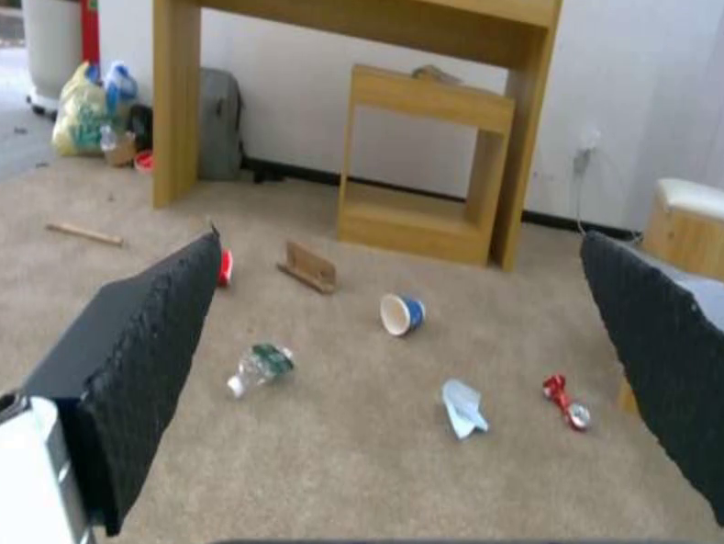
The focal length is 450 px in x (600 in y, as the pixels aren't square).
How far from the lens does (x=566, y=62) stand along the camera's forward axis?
2042mm

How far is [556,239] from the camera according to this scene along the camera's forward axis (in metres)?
2.099

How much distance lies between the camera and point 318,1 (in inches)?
66.51

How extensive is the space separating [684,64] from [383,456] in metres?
2.127

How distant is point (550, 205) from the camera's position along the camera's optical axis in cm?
222.8

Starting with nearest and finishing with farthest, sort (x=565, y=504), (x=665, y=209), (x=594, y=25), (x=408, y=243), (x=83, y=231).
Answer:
(x=565, y=504) < (x=665, y=209) < (x=83, y=231) < (x=408, y=243) < (x=594, y=25)

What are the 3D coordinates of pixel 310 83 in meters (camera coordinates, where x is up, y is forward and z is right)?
(0.682, 2.097, -0.247)

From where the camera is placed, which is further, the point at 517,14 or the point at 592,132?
the point at 592,132

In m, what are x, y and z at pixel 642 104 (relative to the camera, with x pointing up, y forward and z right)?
(0.605, 2.070, 1.352)

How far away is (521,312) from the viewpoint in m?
1.415

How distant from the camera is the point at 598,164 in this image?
2159 millimetres

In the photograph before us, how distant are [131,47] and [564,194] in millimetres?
2165

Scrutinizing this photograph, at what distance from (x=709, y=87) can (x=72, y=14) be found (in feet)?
9.591

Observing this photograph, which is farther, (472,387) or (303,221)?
(303,221)

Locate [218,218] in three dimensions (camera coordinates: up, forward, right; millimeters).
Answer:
(152, 1645, -533)

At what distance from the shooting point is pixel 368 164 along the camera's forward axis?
216.9 cm

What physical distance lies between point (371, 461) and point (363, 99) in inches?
39.74

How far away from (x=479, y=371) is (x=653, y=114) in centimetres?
165.9

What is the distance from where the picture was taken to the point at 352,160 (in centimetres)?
216.8

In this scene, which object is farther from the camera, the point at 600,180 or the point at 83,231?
the point at 600,180

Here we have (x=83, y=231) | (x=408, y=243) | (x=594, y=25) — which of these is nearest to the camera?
(x=83, y=231)

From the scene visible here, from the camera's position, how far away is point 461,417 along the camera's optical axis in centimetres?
92.7

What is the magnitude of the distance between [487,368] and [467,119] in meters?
0.719
